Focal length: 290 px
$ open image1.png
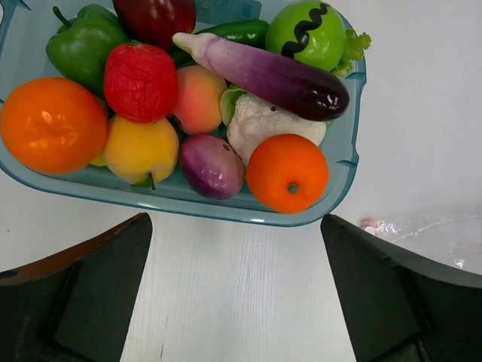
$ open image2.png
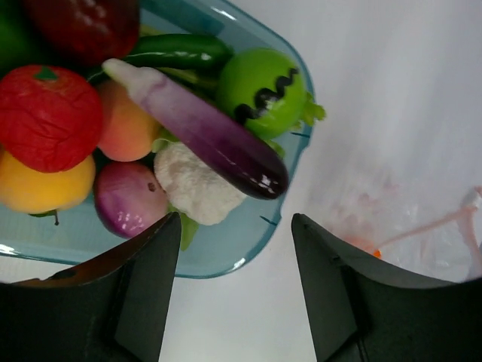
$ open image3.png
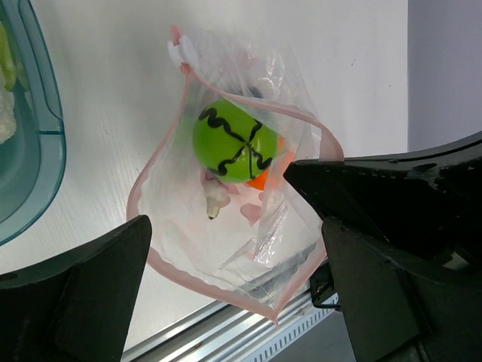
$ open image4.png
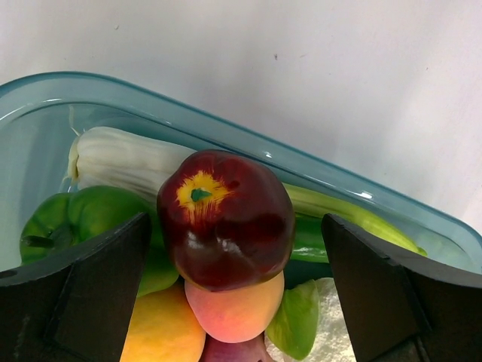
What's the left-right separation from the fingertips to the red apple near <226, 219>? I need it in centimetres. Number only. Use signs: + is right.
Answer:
-0.5
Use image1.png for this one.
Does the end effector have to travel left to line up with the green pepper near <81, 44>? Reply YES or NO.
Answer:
YES.
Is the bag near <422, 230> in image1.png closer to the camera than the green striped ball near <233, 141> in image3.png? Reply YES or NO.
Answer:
NO.
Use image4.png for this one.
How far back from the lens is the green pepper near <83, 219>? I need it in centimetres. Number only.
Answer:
15.3
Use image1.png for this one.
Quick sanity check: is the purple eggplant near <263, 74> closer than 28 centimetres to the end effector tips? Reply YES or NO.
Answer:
YES.
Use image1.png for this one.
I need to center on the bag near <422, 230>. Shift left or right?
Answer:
right
